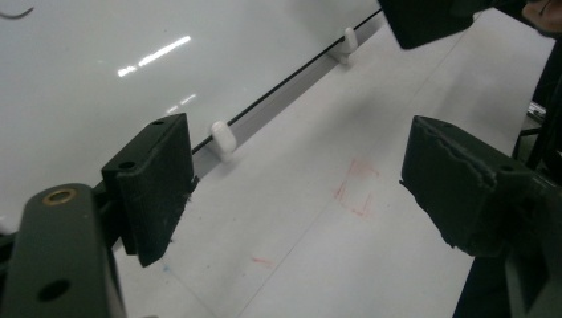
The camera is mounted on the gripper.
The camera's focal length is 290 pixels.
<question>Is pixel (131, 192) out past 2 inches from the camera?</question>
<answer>yep</answer>
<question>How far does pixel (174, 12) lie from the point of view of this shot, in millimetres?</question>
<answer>162 millimetres</answer>
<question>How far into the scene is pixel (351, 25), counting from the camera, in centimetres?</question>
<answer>28.4 centimetres</answer>
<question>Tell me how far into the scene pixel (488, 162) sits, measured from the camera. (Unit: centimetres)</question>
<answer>7.3 centimetres</answer>
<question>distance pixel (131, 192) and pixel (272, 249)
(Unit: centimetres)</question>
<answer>13.3 centimetres</answer>
